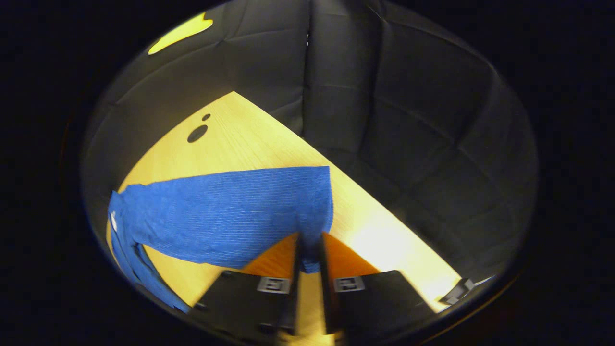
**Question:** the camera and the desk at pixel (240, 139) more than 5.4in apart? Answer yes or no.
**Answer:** yes

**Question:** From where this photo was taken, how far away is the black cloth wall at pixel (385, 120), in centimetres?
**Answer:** about 49.0cm

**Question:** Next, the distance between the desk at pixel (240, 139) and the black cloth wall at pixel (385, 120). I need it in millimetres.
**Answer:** about 507mm

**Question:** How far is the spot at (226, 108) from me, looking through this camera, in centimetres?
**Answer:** about 30.1cm

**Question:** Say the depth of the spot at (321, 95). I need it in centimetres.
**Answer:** about 56.5cm

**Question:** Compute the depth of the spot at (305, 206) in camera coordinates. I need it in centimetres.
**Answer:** about 15.5cm

